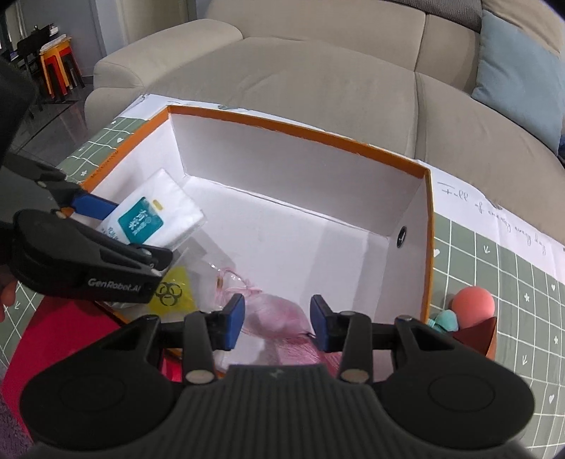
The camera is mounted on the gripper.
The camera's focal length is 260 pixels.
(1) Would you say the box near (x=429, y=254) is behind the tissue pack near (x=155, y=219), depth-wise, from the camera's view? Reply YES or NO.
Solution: NO
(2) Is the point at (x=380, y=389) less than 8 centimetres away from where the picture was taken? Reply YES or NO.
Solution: YES
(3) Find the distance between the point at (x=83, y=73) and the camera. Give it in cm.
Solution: 168.4 centimetres
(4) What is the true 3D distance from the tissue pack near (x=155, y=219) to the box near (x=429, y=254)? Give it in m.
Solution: 0.202 metres
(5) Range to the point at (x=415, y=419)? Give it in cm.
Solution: 3.9 centimetres
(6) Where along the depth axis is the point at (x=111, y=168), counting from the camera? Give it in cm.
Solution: 21.8 centimetres
